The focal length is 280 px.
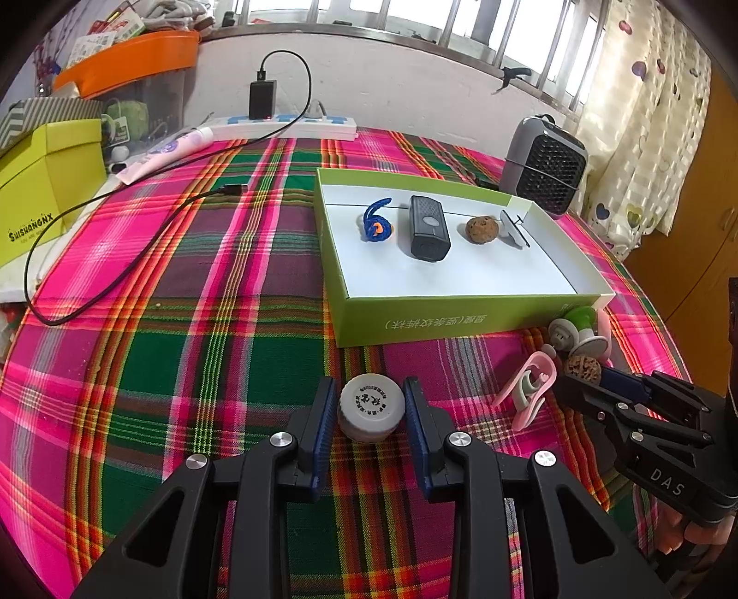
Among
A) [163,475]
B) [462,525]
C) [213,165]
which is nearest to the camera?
[462,525]

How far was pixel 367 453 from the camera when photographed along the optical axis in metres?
0.112

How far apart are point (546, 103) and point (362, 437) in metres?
0.823

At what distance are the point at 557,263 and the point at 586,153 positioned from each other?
18.6cm

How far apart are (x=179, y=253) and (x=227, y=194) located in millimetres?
79

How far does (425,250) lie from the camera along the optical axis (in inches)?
7.59

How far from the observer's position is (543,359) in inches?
5.63

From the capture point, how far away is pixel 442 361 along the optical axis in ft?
0.492

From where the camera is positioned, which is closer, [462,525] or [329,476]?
[462,525]

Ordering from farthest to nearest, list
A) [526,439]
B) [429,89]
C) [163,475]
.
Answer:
[429,89] → [526,439] → [163,475]

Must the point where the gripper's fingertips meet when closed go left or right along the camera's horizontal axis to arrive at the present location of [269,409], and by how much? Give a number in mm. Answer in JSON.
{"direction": "left", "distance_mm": 44}

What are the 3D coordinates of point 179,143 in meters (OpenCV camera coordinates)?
(-0.246, -0.221, 0.257)

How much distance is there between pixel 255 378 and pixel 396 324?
73 mm

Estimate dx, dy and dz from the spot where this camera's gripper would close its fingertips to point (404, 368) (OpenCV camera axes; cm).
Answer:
(1.8, -0.6, 1.3)

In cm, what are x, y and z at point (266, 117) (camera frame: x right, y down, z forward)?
(-15.9, -30.5, 34.3)

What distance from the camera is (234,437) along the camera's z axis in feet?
0.344

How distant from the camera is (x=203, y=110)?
1.340 ft

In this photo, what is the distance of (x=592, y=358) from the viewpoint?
0.138m

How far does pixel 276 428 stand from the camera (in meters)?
0.112

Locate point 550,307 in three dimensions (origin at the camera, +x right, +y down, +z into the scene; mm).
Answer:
(120, -4, 161)

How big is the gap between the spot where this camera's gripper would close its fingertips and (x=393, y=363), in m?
0.021

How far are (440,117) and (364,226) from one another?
51.1 cm

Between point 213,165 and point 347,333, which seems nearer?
point 347,333

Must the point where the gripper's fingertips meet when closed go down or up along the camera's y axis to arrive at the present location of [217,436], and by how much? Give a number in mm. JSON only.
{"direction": "down", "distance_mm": 19}

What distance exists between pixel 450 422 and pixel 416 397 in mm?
17

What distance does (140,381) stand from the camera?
0.351ft

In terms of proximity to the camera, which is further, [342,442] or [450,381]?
[450,381]
